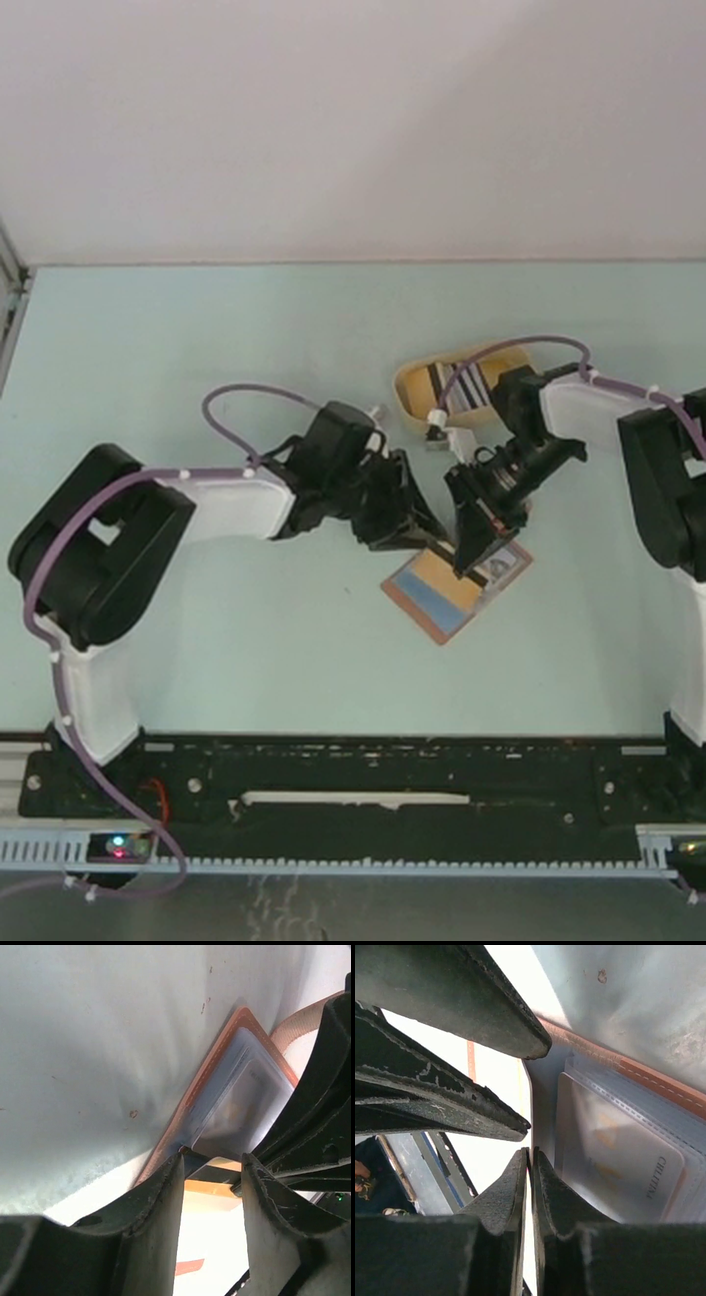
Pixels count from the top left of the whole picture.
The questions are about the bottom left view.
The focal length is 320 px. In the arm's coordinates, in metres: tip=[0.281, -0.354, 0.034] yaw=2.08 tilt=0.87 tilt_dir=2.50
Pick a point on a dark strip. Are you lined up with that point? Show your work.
Dark strip: at (209, 1170)
Spot straight below the gripper: (193, 1148)
Error right in the image ≈ 0.004 m
Error up in the image ≈ -0.013 m
Image right, in the arm's axes = (cos(yaw), sin(yaw)) = (cos(2.08), sin(2.08)) = (-0.487, 0.873)
Image up, in the arm's axes = (-sin(yaw), cos(yaw)) = (-0.873, -0.487)
Move = error right × image right + error up × image up = 0.004 × (-0.487, 0.873) + (-0.013) × (-0.873, -0.487) = (0.009, 0.010) m
Target = tip + move = (0.281, -0.354) + (0.009, 0.010) = (0.290, -0.344) m
Distance to move = √(0.009² + 0.010²) = 0.013 m
Lined up (within 0.02 m)? 0.013 < 0.02, so yes
